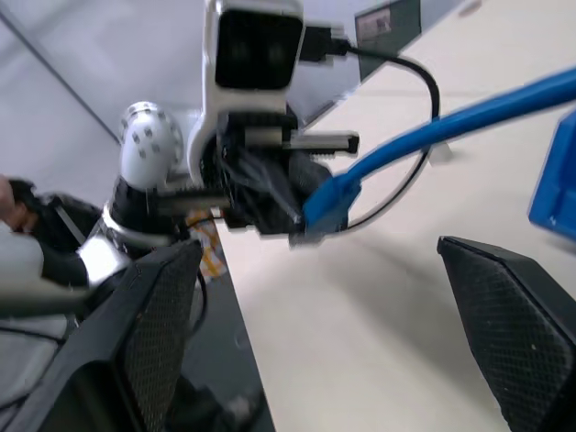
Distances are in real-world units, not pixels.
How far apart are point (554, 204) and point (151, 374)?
0.265 m

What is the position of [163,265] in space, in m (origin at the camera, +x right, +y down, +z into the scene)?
(-0.027, 0.011, 0.078)

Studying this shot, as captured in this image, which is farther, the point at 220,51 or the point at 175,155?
the point at 175,155

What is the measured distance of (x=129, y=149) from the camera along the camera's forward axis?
0.898 feet

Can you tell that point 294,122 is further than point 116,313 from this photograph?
Yes

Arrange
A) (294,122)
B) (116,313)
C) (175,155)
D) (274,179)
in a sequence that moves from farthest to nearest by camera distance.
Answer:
(175,155), (294,122), (274,179), (116,313)

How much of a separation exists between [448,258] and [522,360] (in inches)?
1.39

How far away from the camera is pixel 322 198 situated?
11.9 cm

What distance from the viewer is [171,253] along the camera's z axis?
8.7 centimetres

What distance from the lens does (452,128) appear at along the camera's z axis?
0.301 feet

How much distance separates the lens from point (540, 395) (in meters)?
0.062

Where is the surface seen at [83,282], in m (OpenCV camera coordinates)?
(-0.187, 0.062, 0.327)

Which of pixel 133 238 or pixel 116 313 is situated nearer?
pixel 116 313

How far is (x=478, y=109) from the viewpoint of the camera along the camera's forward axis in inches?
3.34

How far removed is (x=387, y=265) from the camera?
321mm

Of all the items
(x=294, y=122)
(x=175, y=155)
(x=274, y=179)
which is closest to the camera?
(x=274, y=179)

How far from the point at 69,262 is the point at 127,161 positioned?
122mm

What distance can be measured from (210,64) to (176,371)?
0.148 m

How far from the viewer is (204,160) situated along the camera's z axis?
0.216m

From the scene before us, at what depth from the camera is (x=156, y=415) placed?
6.8cm

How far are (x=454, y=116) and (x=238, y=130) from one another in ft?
0.378

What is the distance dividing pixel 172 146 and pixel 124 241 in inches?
4.19

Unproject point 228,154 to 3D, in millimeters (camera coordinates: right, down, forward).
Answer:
(-28, -30, 175)
